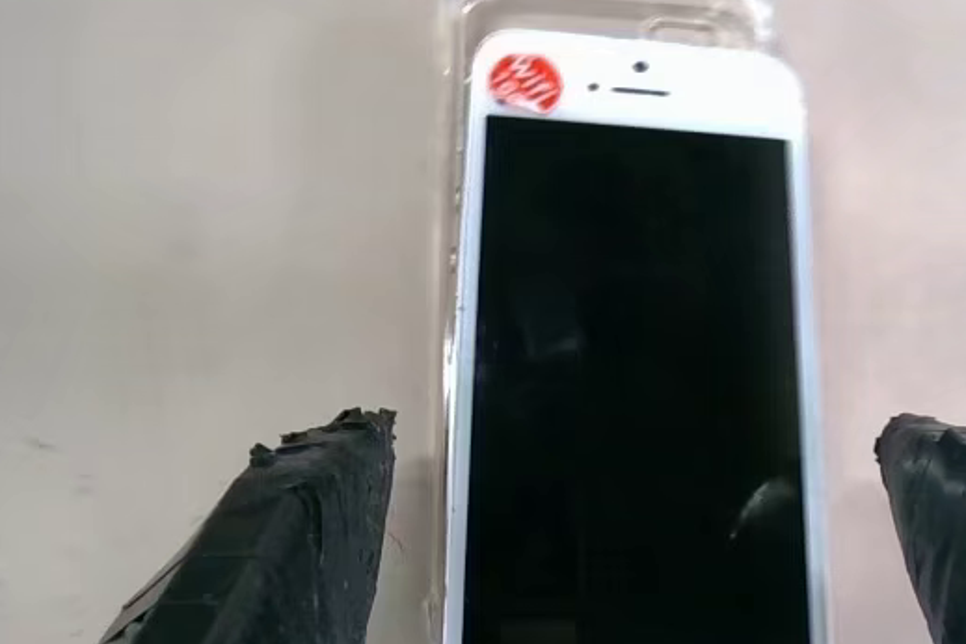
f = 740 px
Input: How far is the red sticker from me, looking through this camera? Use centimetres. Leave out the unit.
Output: 11.3
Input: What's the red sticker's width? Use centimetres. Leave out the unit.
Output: 1.2
